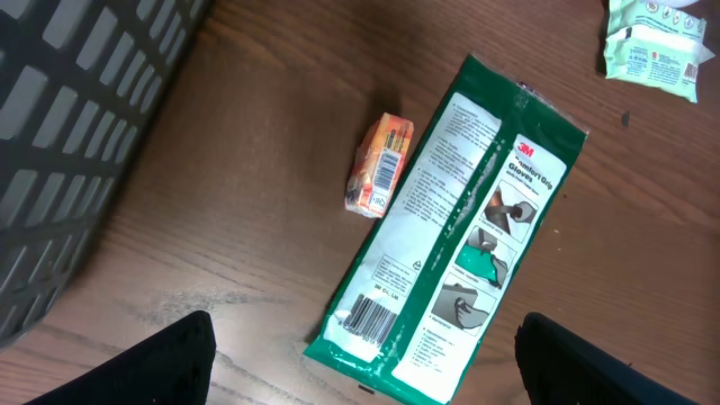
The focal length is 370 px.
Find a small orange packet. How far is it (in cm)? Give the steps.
Location: (380, 155)
Edges: (360, 213), (395, 117)
Size in pixels = sqrt((395 - 360)^2 + (213 - 117)^2) = 102 px
Real size ≈ 7.6 cm
Distance = focal length * real size / size in pixels = 370 * 7.6 / 102 = 27.6 cm
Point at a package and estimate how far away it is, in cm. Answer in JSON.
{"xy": [419, 297], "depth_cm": 31.0}
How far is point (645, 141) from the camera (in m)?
0.383
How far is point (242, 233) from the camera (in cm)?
30.0
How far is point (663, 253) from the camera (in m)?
0.385
